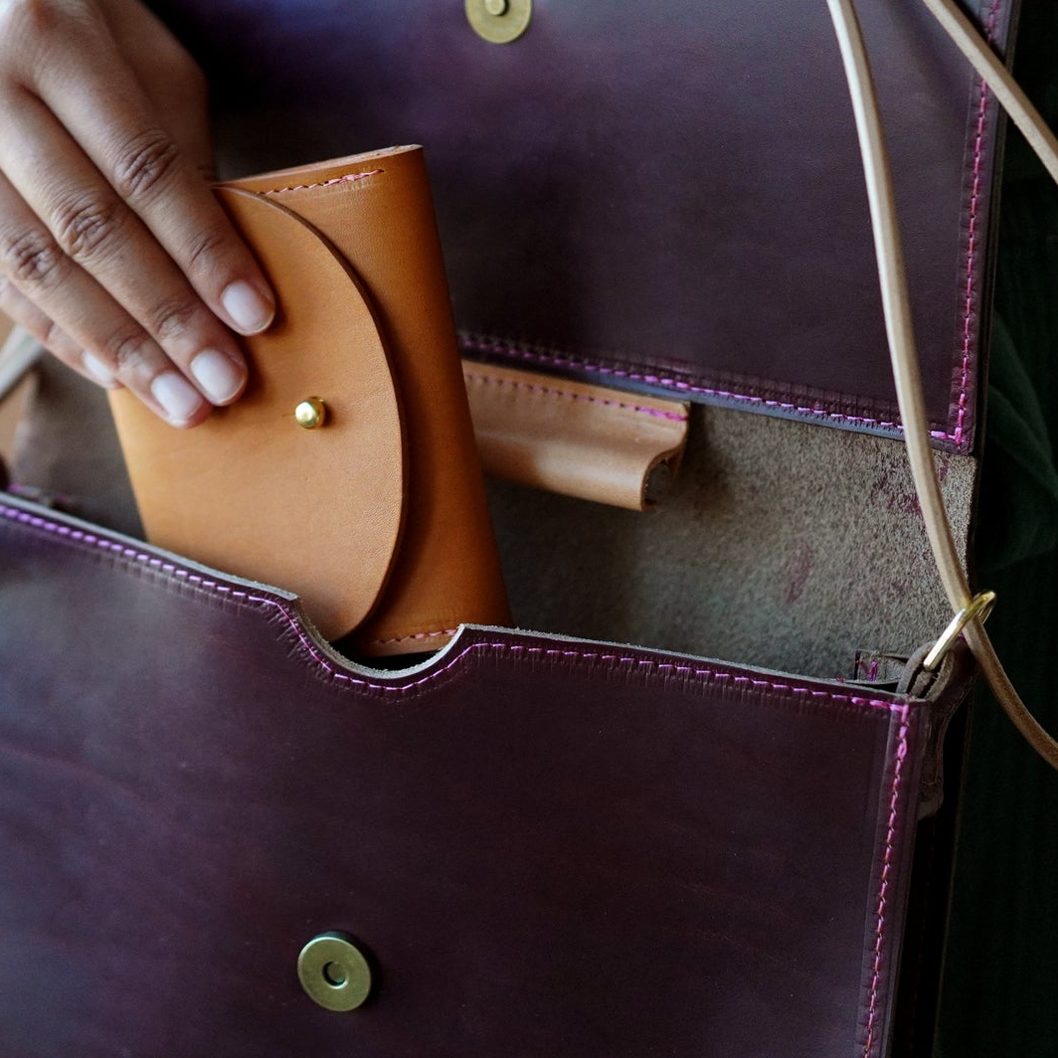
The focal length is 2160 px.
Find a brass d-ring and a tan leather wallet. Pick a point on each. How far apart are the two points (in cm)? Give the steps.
Brass d-ring: at (958, 627), depth ≈ 48.4 cm
Tan leather wallet: at (360, 411), depth ≈ 53.0 cm
Offset across the image ≈ 14.4 cm
Depth offset = 53.0 − 48.4 = 4.6 cm
Total distance = √(offset across the image² + depth offset²) = √(14.4² + 4.6²) = 15.1 cm
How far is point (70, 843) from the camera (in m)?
0.56
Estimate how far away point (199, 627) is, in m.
0.54
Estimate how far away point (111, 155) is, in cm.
54.4
